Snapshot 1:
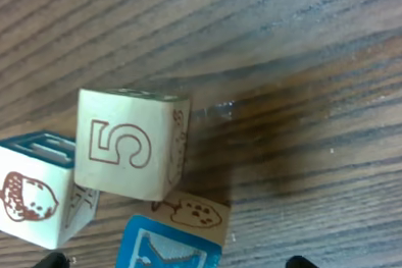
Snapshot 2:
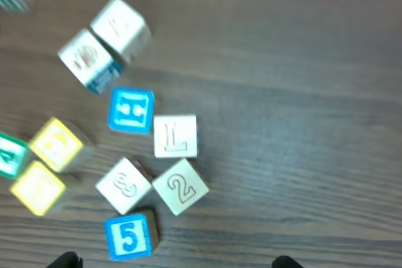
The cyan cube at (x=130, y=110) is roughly 0.03 m across.
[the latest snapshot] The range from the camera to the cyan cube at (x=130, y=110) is 0.24 m.
